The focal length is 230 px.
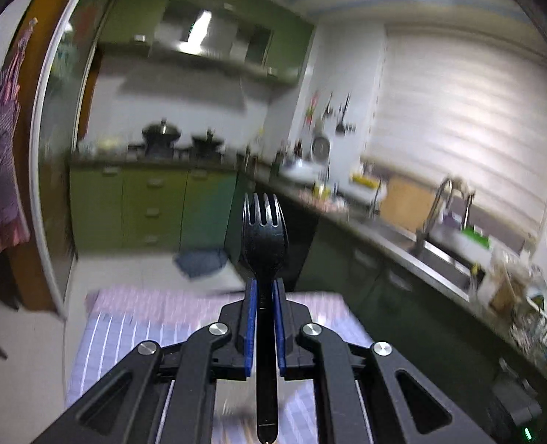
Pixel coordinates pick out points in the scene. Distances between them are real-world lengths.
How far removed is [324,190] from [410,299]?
2.364ft

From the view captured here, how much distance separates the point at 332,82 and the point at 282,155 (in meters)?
0.811

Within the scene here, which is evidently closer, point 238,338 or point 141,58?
point 238,338

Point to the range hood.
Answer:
[195, 28]

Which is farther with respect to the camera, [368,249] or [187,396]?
[368,249]

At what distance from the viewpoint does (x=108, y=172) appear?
46.60 inches

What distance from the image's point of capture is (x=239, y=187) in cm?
173.1

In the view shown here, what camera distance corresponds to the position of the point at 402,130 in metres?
1.292

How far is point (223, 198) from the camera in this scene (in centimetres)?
178.1

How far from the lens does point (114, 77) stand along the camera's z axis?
1257mm

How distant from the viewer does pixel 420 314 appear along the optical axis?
0.661m

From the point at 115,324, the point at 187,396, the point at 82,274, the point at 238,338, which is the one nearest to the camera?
the point at 187,396

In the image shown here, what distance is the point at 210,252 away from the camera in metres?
1.968

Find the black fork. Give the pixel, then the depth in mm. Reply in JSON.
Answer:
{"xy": [264, 238], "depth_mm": 133}

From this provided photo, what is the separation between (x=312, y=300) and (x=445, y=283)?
1.761ft

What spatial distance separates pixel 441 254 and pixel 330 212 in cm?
67.3

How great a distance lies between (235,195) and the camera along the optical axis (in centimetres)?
179.8

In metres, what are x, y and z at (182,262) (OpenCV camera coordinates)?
(-0.741, 0.330, 1.720)

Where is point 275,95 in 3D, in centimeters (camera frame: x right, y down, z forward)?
(3.3, -132.5, 211.7)
